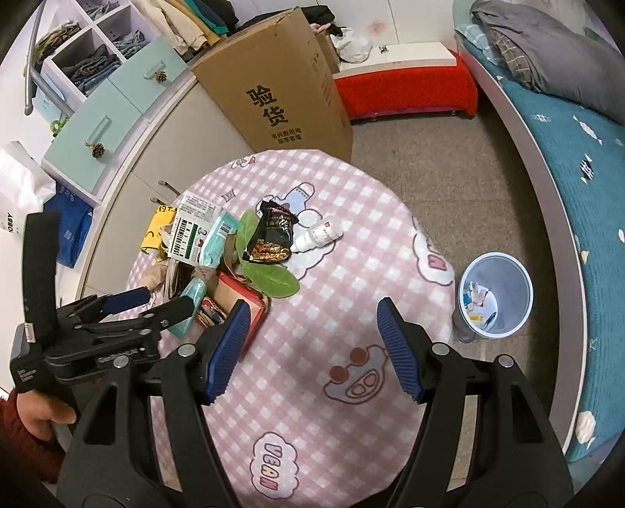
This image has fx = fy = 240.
<question>From where this photo was taken, how far away is the spot at 445,86 in centimeters?</question>
<answer>93.5 cm</answer>
<question>Range to the spot at 262,240 in centimeters?</question>
<answer>27.1 cm</answer>
<question>Compare the depth of the spot at 248,423 and the spot at 250,147. Which is farther?</question>
<answer>The spot at 250,147</answer>
<question>The spot at 445,86 to the spot at 390,247, how far in centimeters?</question>
<answer>124.5 cm</answer>
<question>Nearer to camera: the spot at 390,247, or the spot at 313,135?</question>
<answer>The spot at 390,247</answer>
<question>What's the distance from my viewpoint to the spot at 190,362 in centimeters?</question>
<answer>6.8 cm</answer>
<question>How distant is the spot at 262,240 from the spot at 248,423 in centimeters?</question>
<answer>21.3 cm</answer>
